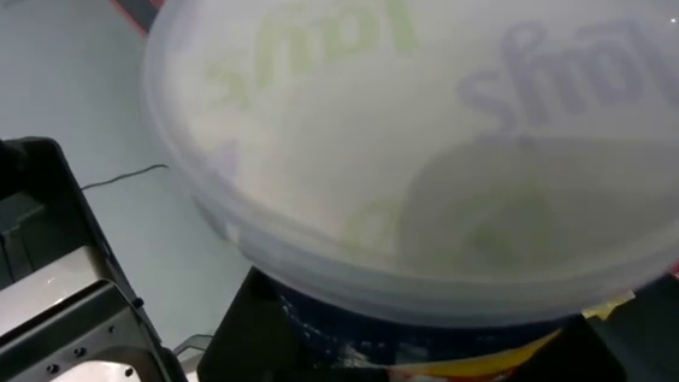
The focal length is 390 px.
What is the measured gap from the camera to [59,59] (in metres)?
1.769

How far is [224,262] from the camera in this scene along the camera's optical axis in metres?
1.265

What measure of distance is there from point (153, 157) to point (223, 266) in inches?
20.37

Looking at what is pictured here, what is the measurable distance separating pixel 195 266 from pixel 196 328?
0.628 ft

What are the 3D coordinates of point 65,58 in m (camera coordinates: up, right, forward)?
(0.576, -1.188, 1.768)

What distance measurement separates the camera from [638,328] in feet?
1.832

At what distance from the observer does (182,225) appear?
133.8 cm

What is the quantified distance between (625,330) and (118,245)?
1380mm

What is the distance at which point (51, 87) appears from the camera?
1.702 m

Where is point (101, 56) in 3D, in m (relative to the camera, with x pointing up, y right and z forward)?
(0.579, -1.019, 1.740)

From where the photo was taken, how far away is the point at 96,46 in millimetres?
1773

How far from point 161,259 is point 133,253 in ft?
0.340

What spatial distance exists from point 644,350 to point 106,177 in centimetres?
158.7

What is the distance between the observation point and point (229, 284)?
1.230 metres

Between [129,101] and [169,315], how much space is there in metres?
0.886

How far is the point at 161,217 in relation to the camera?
1359 millimetres

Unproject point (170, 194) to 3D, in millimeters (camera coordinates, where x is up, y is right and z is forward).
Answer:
(-14, -587, 1398)

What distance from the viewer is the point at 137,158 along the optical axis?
147.0 centimetres
